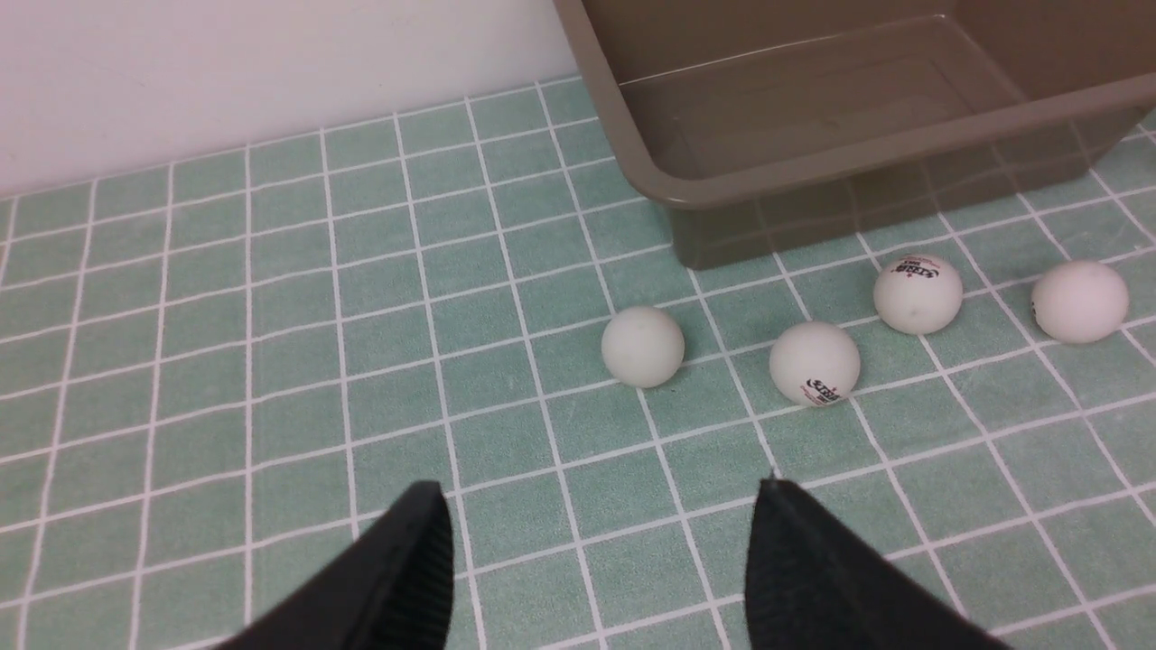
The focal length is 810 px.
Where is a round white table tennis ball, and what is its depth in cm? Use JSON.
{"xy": [813, 350], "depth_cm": 36.8}
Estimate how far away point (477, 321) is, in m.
0.436
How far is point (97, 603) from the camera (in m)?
0.358
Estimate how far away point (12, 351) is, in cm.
44.5
